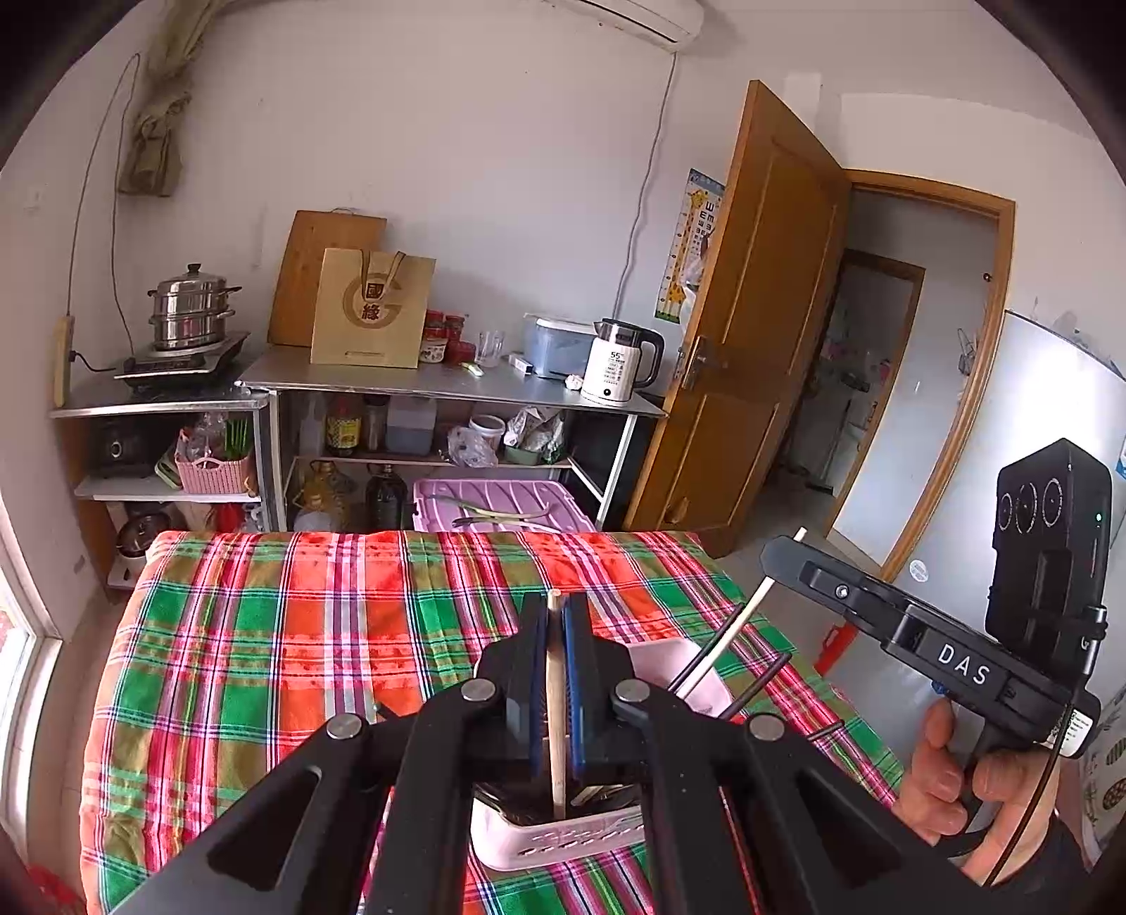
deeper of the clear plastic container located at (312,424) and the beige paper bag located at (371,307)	The clear plastic container.
